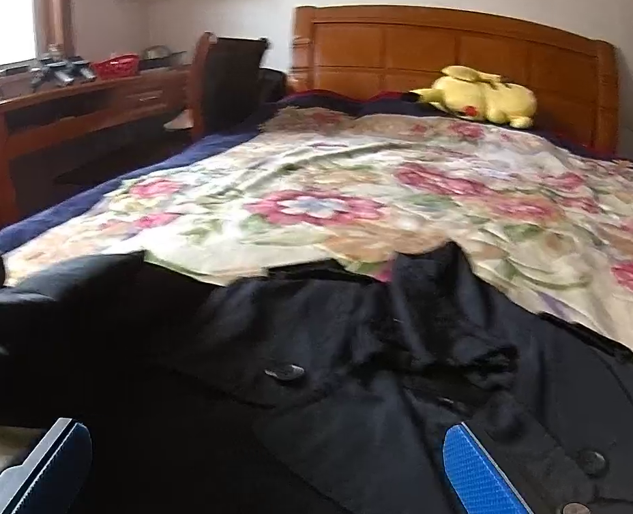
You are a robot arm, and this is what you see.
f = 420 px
Locate a yellow plush toy and estimate the distance from the camera (metres). If it isn't there, say "none". <482, 101>, 1.34 m
For this image, determine the depth of the coat at <305, 452>. Use metres. Number only. If it isn't there, say "none". 0.23
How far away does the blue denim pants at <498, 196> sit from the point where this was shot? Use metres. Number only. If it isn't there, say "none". none
Find the wooden headboard and give the pixel. If it isn't there, say "none". <441, 43>
